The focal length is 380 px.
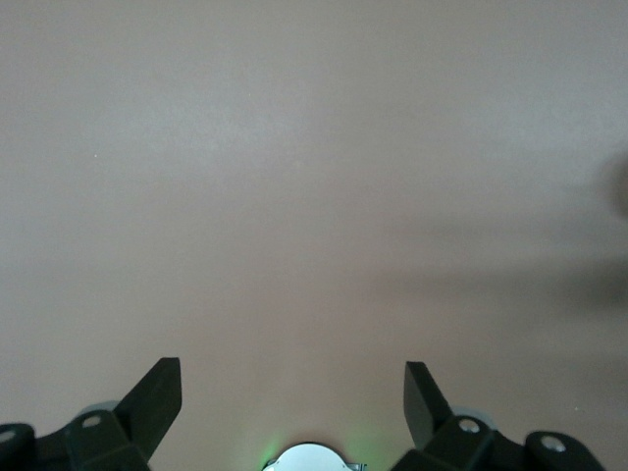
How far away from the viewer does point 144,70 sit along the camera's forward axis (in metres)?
0.616

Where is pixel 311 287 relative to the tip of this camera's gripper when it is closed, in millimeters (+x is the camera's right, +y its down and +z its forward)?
(1, 20, 502)

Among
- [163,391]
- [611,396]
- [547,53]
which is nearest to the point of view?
[163,391]

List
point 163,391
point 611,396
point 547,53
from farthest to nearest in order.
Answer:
point 611,396, point 547,53, point 163,391

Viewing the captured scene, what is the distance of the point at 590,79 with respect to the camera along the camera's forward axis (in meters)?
0.588

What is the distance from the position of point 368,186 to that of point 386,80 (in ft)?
0.556

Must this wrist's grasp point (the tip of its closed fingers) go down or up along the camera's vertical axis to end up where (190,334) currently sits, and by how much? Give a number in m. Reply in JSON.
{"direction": "down", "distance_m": 0.110}

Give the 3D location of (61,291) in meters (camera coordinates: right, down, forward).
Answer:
(-0.468, 0.095, 0.690)

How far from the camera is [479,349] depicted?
671 millimetres

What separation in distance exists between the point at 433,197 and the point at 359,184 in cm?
12.4

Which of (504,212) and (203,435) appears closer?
(504,212)

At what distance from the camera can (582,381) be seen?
2.204 feet

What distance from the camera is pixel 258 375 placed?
2.296 feet

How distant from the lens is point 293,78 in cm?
60.8

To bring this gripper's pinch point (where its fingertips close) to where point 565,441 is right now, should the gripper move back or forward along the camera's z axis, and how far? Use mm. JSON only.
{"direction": "back", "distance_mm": 67}

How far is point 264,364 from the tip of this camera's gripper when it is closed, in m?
0.563

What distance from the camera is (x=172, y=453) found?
2.421 ft

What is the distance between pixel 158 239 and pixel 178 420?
35.2cm

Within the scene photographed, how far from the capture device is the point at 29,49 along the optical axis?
0.619m

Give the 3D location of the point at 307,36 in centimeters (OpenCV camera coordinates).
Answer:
(-1.5, -32.0, 59.6)

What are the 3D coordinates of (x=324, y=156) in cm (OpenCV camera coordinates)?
(1.2, -13.7, 62.7)

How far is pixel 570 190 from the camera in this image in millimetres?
618

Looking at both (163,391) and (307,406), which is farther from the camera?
(307,406)

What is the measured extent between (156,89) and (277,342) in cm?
47.8

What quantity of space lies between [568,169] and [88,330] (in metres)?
0.883

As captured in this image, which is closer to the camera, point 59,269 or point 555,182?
point 555,182

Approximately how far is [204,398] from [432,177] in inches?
22.68
